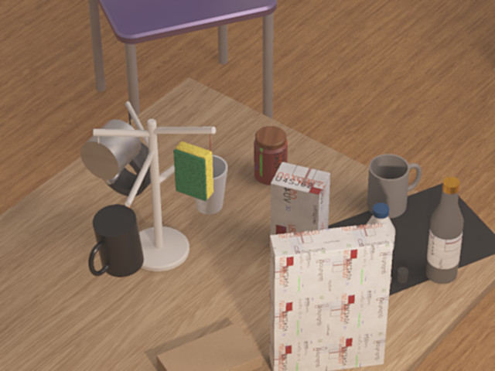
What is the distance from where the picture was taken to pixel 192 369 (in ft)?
8.971

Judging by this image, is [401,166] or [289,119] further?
[289,119]

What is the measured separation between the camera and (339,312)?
2.671 m

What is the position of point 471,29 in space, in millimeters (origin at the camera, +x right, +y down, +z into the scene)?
(687, -478, 4756)

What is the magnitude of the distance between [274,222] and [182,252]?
18.6 cm

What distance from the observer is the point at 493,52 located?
15.310ft

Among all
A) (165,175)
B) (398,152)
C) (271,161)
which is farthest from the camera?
(398,152)

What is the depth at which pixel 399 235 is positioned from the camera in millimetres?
3030

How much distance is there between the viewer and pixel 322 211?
115.26 inches

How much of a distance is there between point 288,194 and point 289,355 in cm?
33.2

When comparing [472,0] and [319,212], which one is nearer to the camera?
[319,212]

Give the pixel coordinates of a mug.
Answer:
(110, 152)

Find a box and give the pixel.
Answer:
(213,353)

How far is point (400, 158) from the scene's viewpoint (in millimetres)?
3051

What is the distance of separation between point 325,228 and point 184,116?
0.488 metres

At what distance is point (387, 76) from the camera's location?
4581mm

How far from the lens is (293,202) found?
114.46 inches

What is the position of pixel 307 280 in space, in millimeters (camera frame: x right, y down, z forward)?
(101, 161, 2608)

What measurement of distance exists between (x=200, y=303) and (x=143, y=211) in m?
0.282
